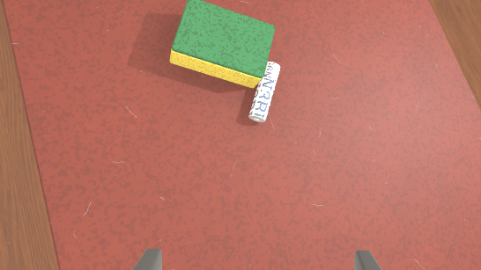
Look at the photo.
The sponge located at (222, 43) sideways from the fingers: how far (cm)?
left: 3.8 centimetres
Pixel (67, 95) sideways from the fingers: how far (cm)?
left: 18.4 centimetres
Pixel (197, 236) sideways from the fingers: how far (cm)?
left: 5.9 centimetres
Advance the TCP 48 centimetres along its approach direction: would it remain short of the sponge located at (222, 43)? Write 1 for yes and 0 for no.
0
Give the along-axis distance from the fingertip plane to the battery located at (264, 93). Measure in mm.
274 millimetres
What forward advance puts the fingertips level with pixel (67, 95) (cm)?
23.8 centimetres
